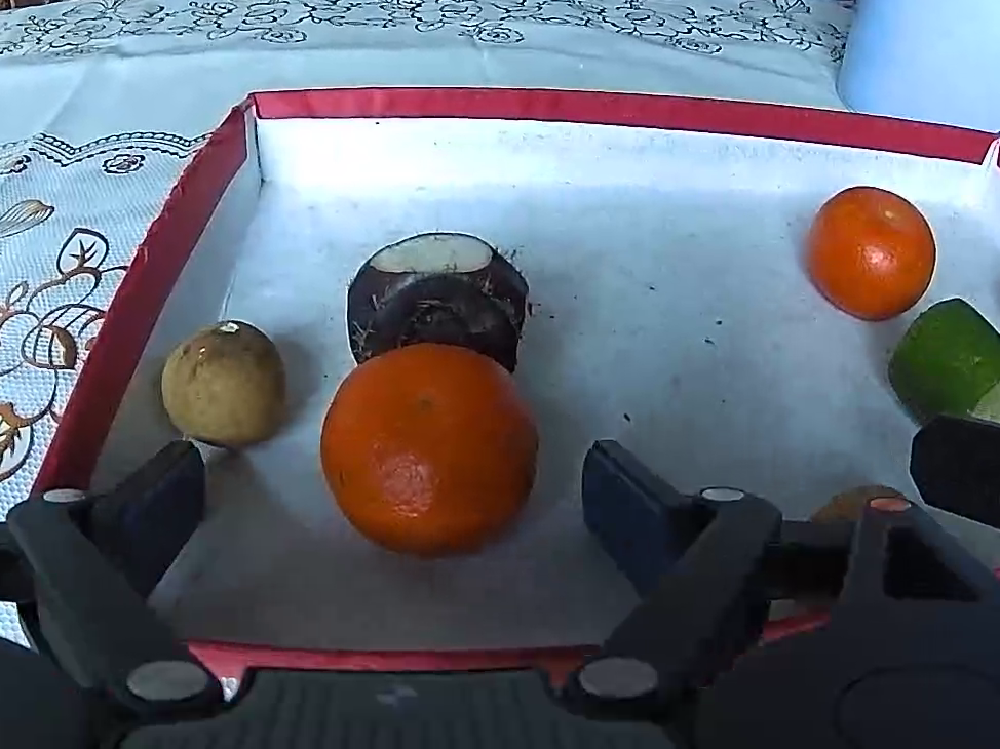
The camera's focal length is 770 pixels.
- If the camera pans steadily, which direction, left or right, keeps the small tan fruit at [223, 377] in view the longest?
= left
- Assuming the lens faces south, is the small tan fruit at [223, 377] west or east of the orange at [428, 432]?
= east
